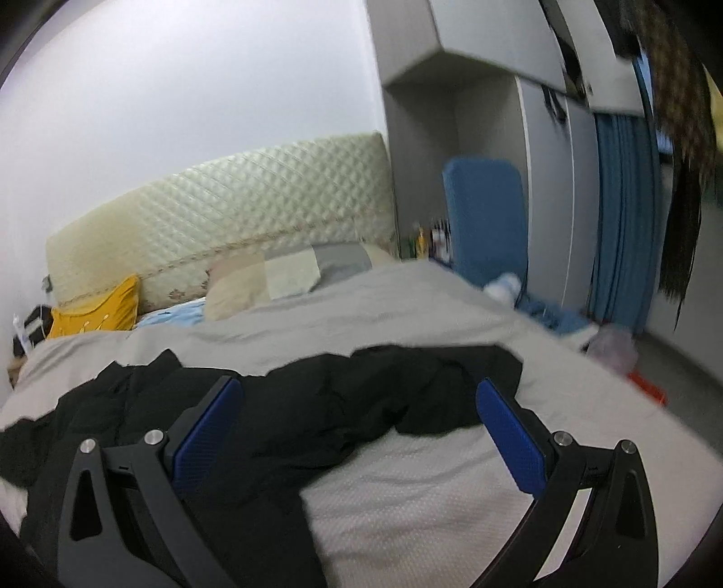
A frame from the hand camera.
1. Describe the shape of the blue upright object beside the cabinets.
It is a tall, flat rectangle with rounded top corners.
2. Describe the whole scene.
A bedroom is seen from behind a gripper, with dark clothing spread over a bed that has a light covering and a pale quilted headboard. Pillows, including a yellow one, lie near the headboard. Grey and white cabinets, a blue upright padded object and a blue curtain are on the right.
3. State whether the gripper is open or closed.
It is open.
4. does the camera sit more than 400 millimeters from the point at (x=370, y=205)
yes
